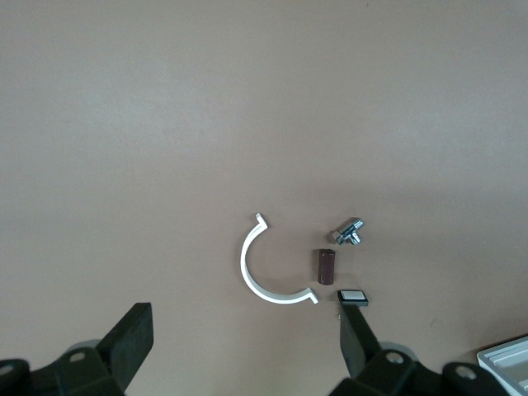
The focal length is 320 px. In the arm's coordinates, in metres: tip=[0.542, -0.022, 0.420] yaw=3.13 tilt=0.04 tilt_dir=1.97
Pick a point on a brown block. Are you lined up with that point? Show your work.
Brown block: at (327, 266)
Spot straight below the gripper: (257, 206)
Offset right in the image ≈ 0.126 m
Offset up in the image ≈ -0.109 m
Image right, in the arm's axes = (cos(yaw), sin(yaw)) = (cos(3.13), sin(3.13)) = (-1.000, 0.012)
Image up, in the arm's axes = (-sin(yaw), cos(yaw)) = (-0.012, -1.000)
Move = offset right * image right + offset up * image up = 0.126 * (-1.000, 0.012) + (-0.109) * (-0.012, -1.000) = (-0.125, 0.111) m
Goal = tip + move = (0.542, -0.022) + (-0.125, 0.111) = (0.417, 0.089) m
Length of the move = sqrt((-0.125)^2 + 0.111^2) = 0.167 m
Lined up (within 0.02 m)? 0.167 >= 0.02, so no
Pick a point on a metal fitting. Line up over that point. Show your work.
Metal fitting: at (351, 232)
Spot straight below the gripper: (257, 206)
Offset right in the image ≈ 0.169 m
Offset up in the image ≈ -0.048 m
Image right, in the arm's axes = (cos(yaw), sin(yaw)) = (cos(3.13), sin(3.13)) = (-1.000, 0.012)
Image up, in the arm's axes = (-sin(yaw), cos(yaw)) = (-0.012, -1.000)
Move = offset right * image right + offset up * image up = 0.169 * (-1.000, 0.012) + (-0.048) * (-0.012, -1.000) = (-0.168, 0.050) m
Goal = tip + move = (0.542, -0.022) + (-0.168, 0.050) = (0.374, 0.028) m
Length of the move = sqrt((-0.168)^2 + 0.050^2) = 0.175 m
Already lined up (within 0.02 m)? 0.175 >= 0.02, so no
